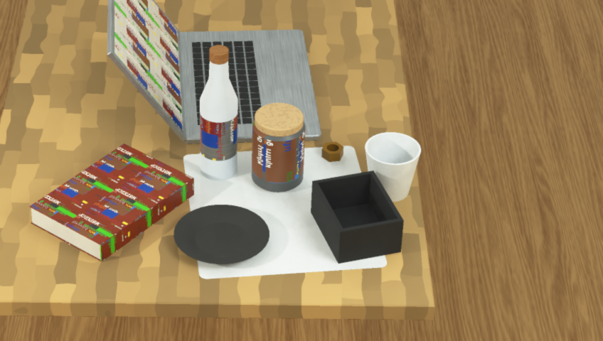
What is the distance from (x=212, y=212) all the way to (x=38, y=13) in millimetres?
701

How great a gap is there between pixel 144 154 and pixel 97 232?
0.212 metres

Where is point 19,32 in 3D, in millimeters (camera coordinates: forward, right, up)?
(4088, -718, 352)

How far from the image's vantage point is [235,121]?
2553mm

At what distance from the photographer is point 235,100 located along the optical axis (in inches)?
99.79

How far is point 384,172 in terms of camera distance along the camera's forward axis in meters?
2.530

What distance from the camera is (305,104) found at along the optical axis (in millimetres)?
2768

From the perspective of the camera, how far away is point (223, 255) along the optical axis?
244.4 cm

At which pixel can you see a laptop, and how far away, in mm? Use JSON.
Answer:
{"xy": [185, 65], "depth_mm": 2856}

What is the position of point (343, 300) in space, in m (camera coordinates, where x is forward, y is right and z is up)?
(2.375, 0.063, -0.193)

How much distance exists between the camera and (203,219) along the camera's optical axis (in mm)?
2506

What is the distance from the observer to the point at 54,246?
245.6 centimetres

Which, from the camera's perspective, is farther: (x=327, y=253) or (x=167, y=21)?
(x=167, y=21)

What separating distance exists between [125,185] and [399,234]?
1.448 ft

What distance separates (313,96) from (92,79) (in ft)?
1.290

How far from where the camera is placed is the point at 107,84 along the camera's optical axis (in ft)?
9.250

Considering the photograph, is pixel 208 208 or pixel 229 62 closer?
pixel 208 208

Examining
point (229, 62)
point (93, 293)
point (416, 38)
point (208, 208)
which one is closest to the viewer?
point (93, 293)

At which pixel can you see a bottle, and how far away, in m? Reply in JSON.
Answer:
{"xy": [218, 120], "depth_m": 2.533}
